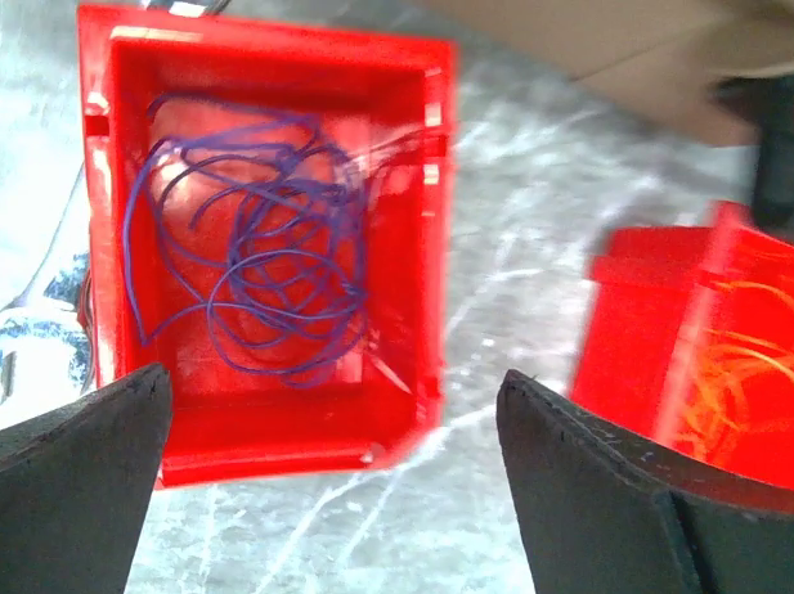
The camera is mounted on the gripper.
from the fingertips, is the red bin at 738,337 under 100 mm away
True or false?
false
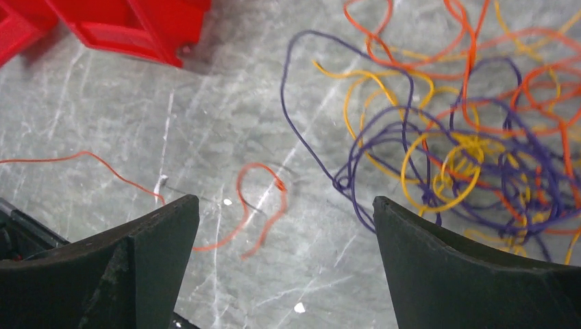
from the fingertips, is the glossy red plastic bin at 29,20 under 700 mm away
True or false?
true
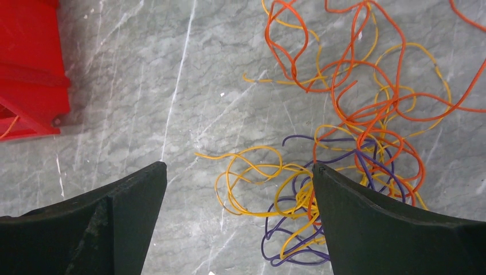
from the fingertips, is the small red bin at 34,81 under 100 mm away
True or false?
false
